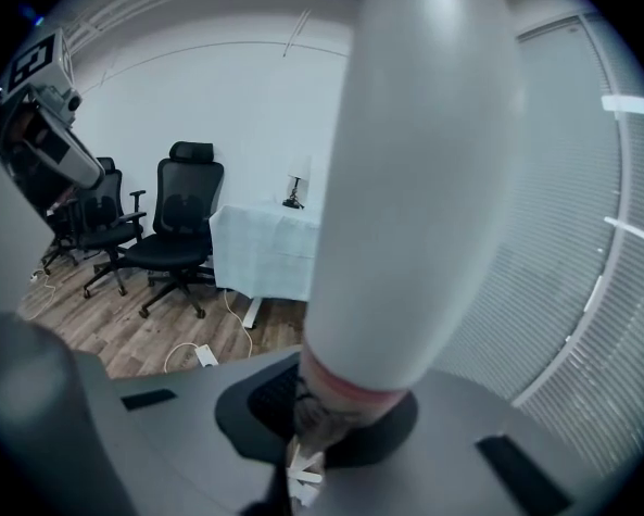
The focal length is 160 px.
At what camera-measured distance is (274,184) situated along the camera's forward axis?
3.778ft

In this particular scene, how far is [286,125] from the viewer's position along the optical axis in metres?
1.00

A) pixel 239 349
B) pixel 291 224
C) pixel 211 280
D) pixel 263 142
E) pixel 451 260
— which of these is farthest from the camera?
pixel 211 280

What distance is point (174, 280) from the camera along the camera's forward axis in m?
0.89

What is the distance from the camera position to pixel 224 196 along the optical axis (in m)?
1.14

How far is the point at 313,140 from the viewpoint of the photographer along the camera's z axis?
1055mm

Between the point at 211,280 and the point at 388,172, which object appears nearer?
the point at 388,172

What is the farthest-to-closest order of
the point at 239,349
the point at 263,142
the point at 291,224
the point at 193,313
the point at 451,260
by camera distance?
the point at 263,142, the point at 193,313, the point at 239,349, the point at 291,224, the point at 451,260

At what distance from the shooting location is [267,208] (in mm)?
820

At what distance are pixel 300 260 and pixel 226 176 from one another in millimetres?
946

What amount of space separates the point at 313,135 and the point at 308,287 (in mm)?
1069

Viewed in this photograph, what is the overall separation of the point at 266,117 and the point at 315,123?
0.36 m

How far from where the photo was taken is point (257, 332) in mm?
957

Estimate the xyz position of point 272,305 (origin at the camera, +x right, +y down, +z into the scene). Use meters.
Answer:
(-0.395, 0.376, 1.234)

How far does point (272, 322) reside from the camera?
107.9cm

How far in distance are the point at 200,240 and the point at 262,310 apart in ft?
2.23

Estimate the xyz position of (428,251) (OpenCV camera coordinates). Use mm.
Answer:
(26, -2, 36)

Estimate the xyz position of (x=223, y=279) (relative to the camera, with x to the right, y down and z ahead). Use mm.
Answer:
(-511, 110, 771)

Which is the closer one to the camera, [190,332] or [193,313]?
[190,332]

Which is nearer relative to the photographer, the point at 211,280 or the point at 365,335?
the point at 365,335

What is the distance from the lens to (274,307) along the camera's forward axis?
1.21 metres

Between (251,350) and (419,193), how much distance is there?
1058 mm

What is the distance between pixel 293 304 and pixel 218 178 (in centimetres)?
114.8
